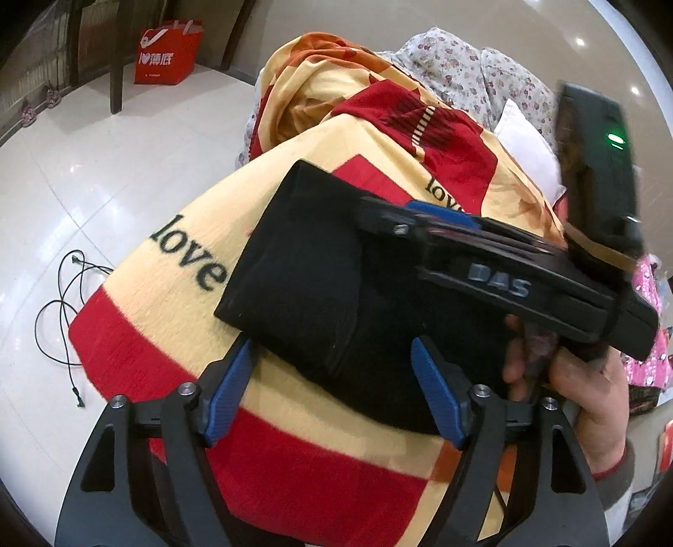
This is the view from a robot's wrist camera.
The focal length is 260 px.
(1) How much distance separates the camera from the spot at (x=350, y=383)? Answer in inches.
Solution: 4.7 inches
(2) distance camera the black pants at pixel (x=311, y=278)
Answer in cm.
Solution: 12.5 centimeters
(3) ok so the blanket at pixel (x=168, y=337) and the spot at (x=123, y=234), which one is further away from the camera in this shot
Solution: The spot at (x=123, y=234)
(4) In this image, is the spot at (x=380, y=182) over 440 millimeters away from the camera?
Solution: No
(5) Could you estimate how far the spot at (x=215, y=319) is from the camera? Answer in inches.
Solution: 4.6 inches
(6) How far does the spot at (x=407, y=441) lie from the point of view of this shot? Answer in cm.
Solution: 12.9 centimeters
